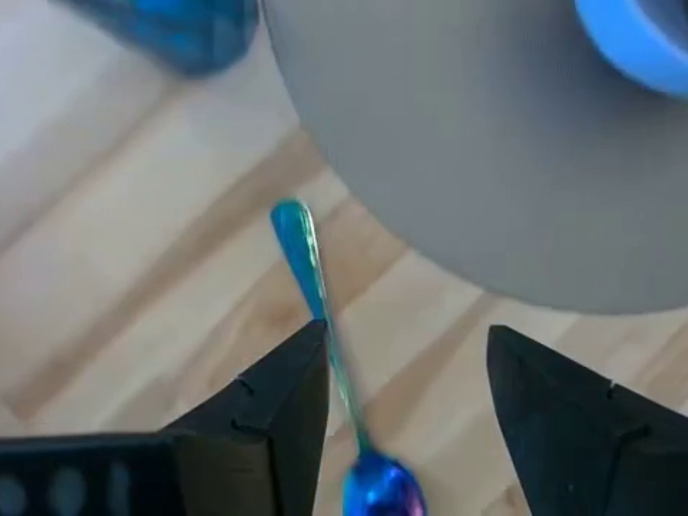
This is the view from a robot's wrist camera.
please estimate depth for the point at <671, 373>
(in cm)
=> 24.4 centimetres
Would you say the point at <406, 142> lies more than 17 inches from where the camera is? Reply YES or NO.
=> NO
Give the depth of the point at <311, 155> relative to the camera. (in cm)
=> 23.9 centimetres
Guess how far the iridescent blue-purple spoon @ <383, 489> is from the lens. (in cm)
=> 23.8 centimetres
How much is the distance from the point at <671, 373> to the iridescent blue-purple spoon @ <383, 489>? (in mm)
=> 171 millimetres
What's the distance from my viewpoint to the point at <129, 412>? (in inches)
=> 9.9 inches
